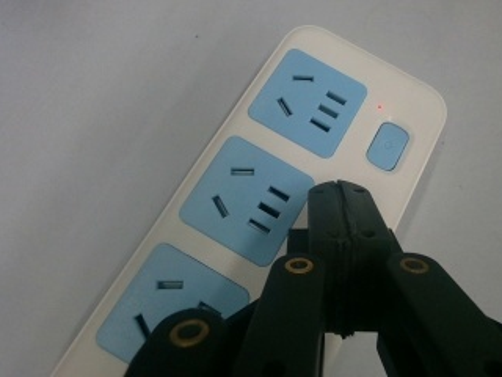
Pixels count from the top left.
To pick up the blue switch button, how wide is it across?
11 mm.
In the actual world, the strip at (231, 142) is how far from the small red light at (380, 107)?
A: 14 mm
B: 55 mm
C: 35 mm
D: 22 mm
B
